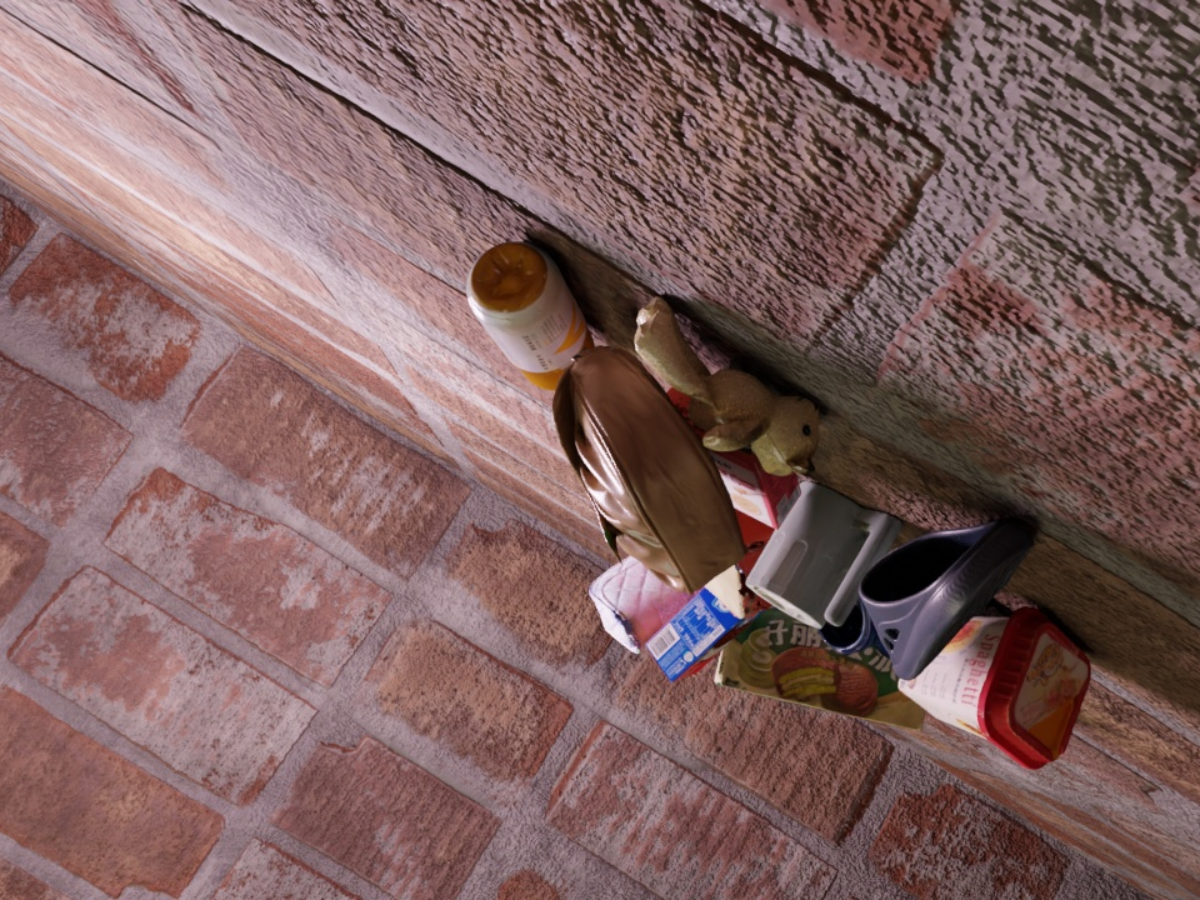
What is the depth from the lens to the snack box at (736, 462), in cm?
94.9
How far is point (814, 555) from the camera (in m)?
0.942
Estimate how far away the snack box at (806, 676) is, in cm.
130.9
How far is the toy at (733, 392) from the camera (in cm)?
77.6
